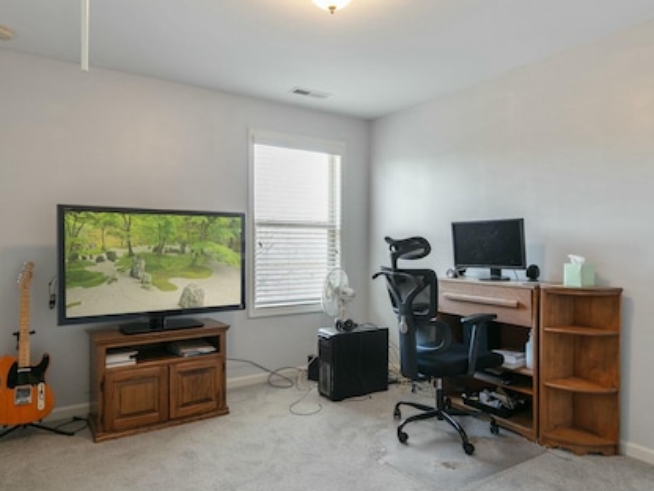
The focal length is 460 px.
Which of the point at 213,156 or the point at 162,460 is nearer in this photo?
the point at 162,460

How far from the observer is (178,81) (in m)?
3.81

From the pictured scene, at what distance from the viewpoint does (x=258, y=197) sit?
431cm

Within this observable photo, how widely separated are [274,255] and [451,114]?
2034 millimetres

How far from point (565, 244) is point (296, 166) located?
2.47m

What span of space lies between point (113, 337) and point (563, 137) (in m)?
3.34

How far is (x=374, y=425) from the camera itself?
323 centimetres

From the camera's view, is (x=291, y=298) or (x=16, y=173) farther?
(x=291, y=298)

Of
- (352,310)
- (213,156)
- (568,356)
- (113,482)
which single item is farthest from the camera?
(352,310)

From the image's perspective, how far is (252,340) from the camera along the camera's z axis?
13.8ft

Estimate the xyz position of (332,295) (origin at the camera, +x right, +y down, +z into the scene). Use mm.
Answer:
(49, 446, 4155)

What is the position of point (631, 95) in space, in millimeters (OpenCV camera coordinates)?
(1845, -909, 2844)

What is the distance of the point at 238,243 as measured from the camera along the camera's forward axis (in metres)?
3.69

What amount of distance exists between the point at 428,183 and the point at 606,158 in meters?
1.55

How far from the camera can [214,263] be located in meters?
3.59

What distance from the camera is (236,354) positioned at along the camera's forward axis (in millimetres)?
4113

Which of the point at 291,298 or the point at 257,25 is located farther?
the point at 291,298

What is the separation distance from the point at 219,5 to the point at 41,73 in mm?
1597

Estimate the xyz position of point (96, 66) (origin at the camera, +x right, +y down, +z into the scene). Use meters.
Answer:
(-1.72, -1.33, 3.49)

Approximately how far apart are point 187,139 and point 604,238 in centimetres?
319

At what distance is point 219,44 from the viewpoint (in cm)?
311

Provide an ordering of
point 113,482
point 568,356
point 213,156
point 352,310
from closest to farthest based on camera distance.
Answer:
1. point 113,482
2. point 568,356
3. point 213,156
4. point 352,310

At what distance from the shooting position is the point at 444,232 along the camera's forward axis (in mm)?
4113
